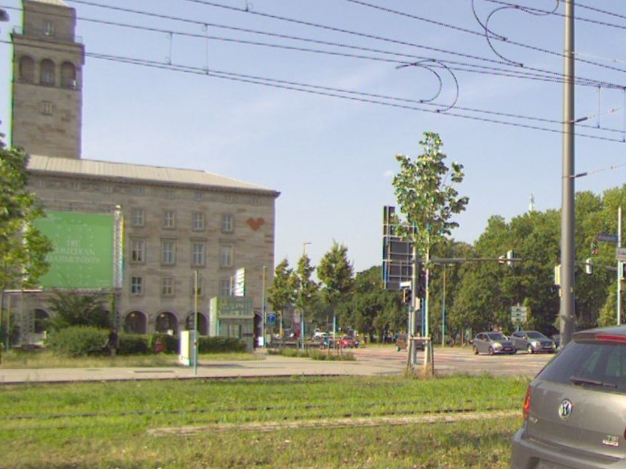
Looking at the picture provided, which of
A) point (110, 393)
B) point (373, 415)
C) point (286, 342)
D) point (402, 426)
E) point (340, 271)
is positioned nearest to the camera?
point (402, 426)

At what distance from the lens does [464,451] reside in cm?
725

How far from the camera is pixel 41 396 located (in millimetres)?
13646

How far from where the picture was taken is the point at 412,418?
386 inches

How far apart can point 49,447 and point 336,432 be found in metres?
2.70

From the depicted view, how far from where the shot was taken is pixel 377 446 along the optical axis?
721 centimetres

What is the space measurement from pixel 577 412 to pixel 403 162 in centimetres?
1696

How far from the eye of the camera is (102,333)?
4585 cm

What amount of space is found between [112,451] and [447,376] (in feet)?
36.6

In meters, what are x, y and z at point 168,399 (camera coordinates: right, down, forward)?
(-2.12, 2.41, 12.58)

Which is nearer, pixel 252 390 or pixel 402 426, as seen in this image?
pixel 402 426

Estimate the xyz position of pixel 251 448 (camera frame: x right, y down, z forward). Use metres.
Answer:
(-0.58, 1.97, 7.73)

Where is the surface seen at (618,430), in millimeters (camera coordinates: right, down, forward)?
(1704, 1054, 4185)

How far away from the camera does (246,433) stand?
8.76 m

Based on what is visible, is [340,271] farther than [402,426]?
Yes

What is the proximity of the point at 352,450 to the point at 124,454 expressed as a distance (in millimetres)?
2019

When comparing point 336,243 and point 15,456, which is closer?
point 15,456

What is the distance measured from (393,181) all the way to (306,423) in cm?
1236

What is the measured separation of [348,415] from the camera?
33.4 feet

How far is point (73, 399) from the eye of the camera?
13.5 m

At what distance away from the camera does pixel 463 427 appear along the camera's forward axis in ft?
28.2

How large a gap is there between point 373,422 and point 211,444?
8.18 ft

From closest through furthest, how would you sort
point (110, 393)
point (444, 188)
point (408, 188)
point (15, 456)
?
1. point (15, 456)
2. point (110, 393)
3. point (444, 188)
4. point (408, 188)
